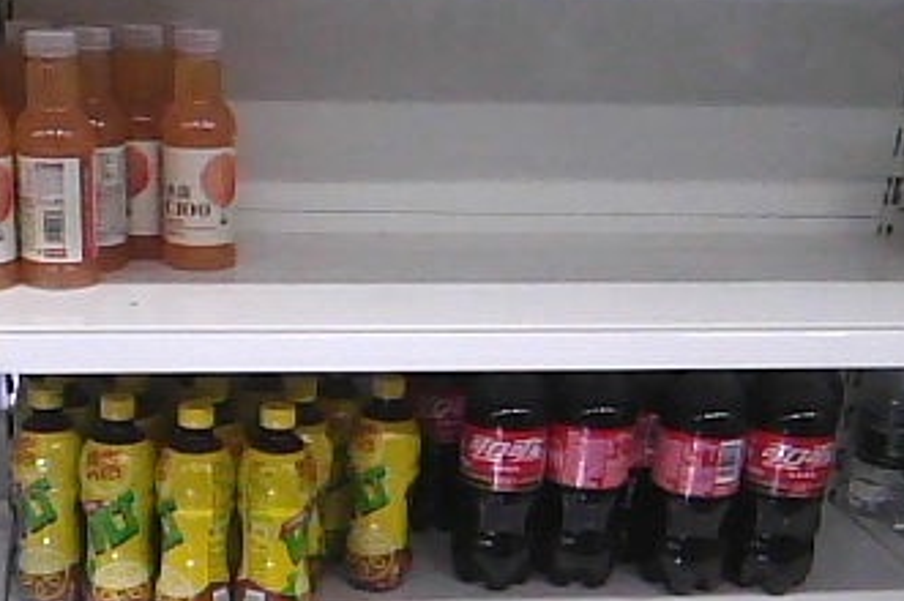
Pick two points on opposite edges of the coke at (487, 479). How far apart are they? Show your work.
True size: about 7.1 cm
Edges: (459, 477), (538, 484)
Apparent size = sqrt((538 - 459)^2 + (484 - 477)^2) = 79 px
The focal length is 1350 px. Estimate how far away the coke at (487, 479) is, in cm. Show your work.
Distance = focal length * true size / apparent size = 1350 * 7.1 / 79 = 121.3 cm
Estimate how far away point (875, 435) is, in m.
1.439
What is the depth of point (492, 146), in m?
1.319
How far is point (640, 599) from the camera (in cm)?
126.3
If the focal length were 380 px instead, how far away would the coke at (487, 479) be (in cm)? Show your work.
Distance = focal length * true size / apparent size = 380 * 7.1 / 79 = 34.2 cm
